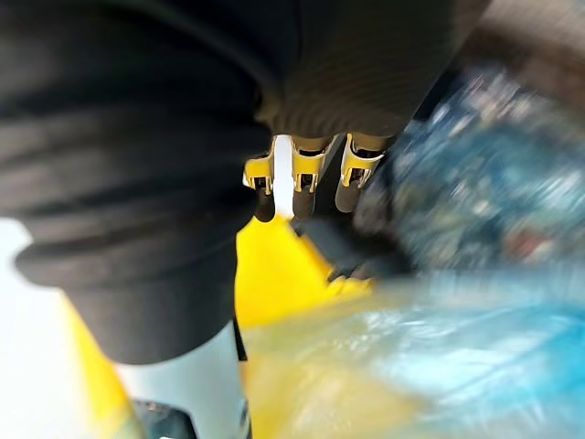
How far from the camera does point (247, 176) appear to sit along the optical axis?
13.6cm

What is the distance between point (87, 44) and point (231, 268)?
0.050 metres

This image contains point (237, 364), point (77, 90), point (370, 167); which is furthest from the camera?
point (370, 167)

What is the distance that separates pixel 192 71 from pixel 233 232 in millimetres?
33

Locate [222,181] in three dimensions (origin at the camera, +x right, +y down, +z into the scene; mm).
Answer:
(-13, -11, 58)

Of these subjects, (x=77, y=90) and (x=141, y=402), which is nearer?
(x=77, y=90)

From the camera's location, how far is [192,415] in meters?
0.072

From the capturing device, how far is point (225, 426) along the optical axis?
8.1cm

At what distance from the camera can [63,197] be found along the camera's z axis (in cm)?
4.5

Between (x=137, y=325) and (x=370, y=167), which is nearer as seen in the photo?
(x=137, y=325)

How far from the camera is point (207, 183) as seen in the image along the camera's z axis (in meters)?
0.055

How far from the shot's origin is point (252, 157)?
0.220 feet

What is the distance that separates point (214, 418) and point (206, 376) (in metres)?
0.016

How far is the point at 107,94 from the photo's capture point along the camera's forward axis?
4.0cm

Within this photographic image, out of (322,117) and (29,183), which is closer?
(29,183)

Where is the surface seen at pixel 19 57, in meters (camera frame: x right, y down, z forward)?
(-0.034, -0.022, 0.034)

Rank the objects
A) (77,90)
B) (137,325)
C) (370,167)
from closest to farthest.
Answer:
(77,90), (137,325), (370,167)

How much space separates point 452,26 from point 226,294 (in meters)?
0.078

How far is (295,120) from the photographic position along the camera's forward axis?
78 millimetres

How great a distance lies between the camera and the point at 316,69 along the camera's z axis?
0.203 feet

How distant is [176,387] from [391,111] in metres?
0.093

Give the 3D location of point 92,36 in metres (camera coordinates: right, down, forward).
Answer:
(-0.025, -0.026, 0.035)

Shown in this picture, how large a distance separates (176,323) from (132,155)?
0.037 metres
